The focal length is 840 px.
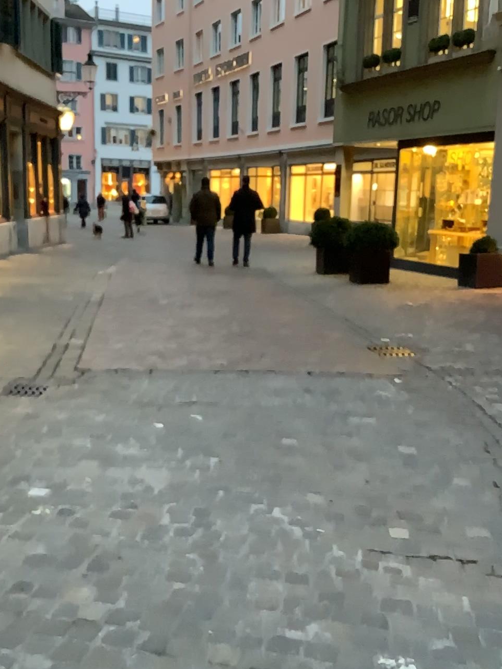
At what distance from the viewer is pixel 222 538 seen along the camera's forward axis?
3.17 metres

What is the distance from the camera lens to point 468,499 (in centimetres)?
372

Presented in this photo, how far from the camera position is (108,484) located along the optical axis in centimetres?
369

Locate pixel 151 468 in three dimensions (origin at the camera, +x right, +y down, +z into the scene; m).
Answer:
(-0.47, 0.63, 3.92)

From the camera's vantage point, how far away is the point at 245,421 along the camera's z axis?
4.75 meters

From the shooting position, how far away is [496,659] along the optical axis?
2411mm

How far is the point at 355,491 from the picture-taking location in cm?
375

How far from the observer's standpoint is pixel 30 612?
2.55m

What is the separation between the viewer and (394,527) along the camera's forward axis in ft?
11.0

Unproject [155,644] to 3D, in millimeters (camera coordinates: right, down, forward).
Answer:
(-276, 901, 2399)

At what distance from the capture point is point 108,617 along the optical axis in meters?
2.54

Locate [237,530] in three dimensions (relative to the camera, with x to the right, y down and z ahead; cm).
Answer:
(-5, 77, 324)
